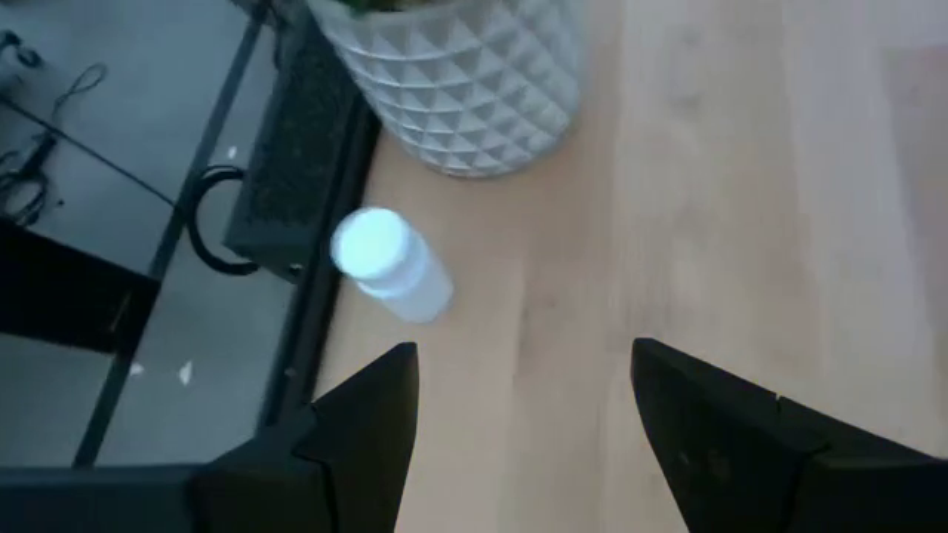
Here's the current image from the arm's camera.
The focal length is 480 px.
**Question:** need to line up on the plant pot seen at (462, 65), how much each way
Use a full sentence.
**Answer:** Pointing the fingers straight at the plant pot calls for a shift of 1.7cm left and 6.9cm up.

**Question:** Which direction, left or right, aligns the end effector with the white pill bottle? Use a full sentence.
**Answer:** Relative to my fingers, the white pill bottle is on my left.

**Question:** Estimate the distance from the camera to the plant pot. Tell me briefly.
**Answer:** From the lens, the plant pot is about 21.4cm away.

